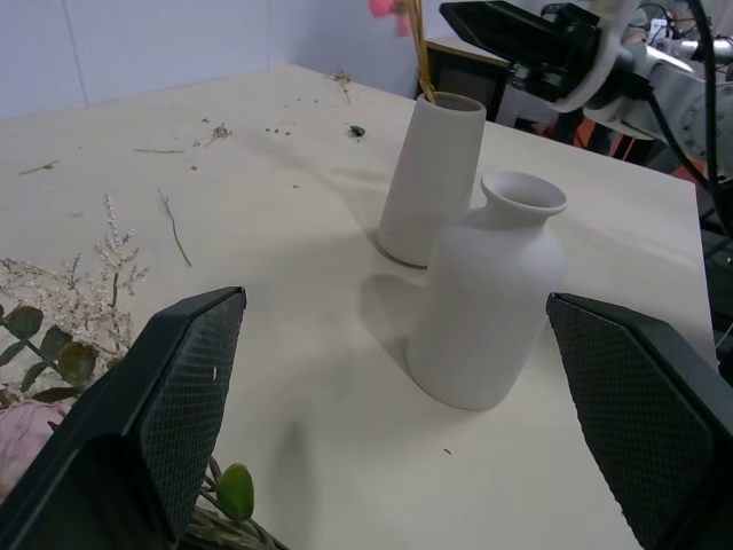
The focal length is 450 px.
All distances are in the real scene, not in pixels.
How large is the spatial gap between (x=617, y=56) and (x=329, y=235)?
27.1 cm

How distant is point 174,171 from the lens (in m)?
0.503

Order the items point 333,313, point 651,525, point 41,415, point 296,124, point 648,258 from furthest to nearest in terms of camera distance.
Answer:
point 296,124, point 648,258, point 333,313, point 41,415, point 651,525

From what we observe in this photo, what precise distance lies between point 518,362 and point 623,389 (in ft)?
0.655

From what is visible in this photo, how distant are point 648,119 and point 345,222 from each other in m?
0.272

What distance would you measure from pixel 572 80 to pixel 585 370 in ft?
0.999

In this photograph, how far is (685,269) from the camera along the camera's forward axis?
18.88 inches

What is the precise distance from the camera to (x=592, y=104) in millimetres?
348

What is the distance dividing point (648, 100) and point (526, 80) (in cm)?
9.3

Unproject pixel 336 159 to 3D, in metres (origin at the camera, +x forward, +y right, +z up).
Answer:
(0.581, -0.037, 0.150)

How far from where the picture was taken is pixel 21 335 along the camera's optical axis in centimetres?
20.6

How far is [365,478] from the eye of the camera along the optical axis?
0.241 meters

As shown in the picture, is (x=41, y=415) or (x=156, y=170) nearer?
(x=41, y=415)

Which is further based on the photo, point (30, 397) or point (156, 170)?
point (156, 170)

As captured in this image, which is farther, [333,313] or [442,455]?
[333,313]

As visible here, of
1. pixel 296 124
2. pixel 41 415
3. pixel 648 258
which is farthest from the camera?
pixel 296 124

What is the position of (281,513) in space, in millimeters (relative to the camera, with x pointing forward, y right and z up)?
(220, -41, -116)

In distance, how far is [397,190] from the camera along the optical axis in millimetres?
382

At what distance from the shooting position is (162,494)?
6.3 cm

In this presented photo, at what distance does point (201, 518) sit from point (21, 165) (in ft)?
1.527

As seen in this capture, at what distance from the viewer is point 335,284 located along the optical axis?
373 millimetres

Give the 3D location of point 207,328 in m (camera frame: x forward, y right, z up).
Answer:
(0.080, -0.028, -0.009)

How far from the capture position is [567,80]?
32.3 centimetres
